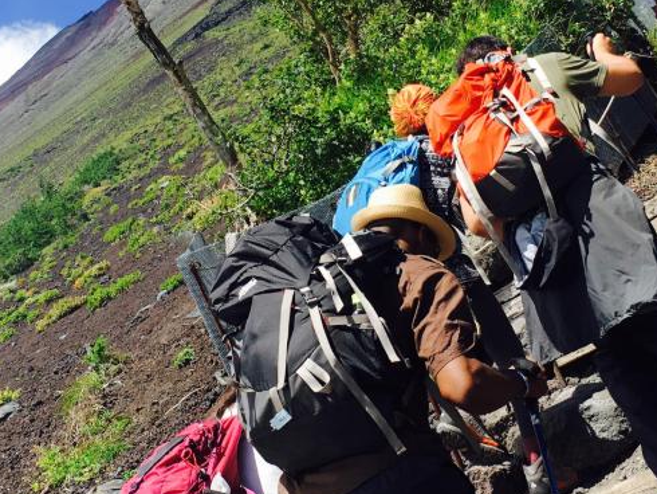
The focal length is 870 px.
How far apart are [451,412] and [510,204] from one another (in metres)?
0.87

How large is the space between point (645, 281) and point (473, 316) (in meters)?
0.68

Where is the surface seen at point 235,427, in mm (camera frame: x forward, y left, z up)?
(3600, 379, -720)

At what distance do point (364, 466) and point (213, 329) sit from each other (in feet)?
19.9

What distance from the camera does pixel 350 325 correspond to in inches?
114

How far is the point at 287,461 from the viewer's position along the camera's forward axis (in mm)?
2934

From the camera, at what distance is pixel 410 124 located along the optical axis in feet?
16.7

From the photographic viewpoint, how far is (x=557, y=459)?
4.73 m

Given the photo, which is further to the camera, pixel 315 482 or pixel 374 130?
pixel 374 130

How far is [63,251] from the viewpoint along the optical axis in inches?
1287

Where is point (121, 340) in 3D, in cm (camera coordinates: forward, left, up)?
(1639, 386, -170)

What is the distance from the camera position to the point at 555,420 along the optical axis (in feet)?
15.6

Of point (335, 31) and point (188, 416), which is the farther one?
point (335, 31)

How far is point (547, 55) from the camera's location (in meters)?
3.59

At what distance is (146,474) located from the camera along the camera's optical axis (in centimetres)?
372

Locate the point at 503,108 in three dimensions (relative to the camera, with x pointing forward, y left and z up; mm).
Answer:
(3612, -732, 587)

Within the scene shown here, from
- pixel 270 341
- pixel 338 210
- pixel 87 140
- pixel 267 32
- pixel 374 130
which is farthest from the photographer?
pixel 87 140

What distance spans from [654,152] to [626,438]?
4.82 metres

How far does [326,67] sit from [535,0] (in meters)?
4.82

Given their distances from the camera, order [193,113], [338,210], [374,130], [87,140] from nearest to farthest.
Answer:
1. [338,210]
2. [374,130]
3. [193,113]
4. [87,140]

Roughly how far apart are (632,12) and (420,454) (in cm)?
895

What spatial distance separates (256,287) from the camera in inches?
121

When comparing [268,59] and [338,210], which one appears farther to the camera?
[268,59]
